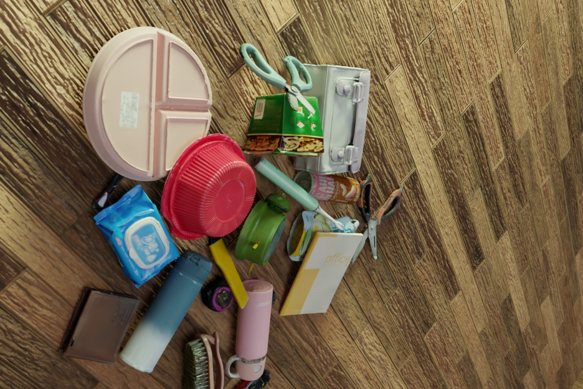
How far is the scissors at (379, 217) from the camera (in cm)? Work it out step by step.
Edge pixels: (372, 185), (351, 262)
Actual size parallel to the image plane ~ 18.3 cm
Apparent size = sqrt((372 - 351)**2 + (262 - 185)**2) = 80 px
Focal length ~ 570 px
Distance from the camera = focal length * actual size / apparent size = 570 * 18.3 / 80 = 130.4 cm
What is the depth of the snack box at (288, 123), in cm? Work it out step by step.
Edge pixels: (246, 135), (323, 135)
Actual size parallel to the image plane ~ 13.6 cm
Apparent size = 323 - 246 = 77 px
Distance from the camera = focal length * actual size / apparent size = 570 * 13.6 / 77 = 100.7 cm
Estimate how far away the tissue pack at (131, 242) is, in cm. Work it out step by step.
Edge pixels: (117, 200), (159, 272)
Actual size parallel to the image plane ~ 13.4 cm
Apparent size = sqrt((159 - 117)**2 + (272 - 200)**2) = 83 px
Distance from the camera = focal length * actual size / apparent size = 570 * 13.4 / 83 = 92.0 cm
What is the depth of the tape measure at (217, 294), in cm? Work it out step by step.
Edge pixels: (208, 282), (226, 309)
Actual size parallel to the image plane ~ 6.1 cm
Apparent size = sqrt((226 - 208)**2 + (309 - 282)**2) = 32 px
Distance from the camera = focal length * actual size / apparent size = 570 * 6.1 / 32 = 108.7 cm
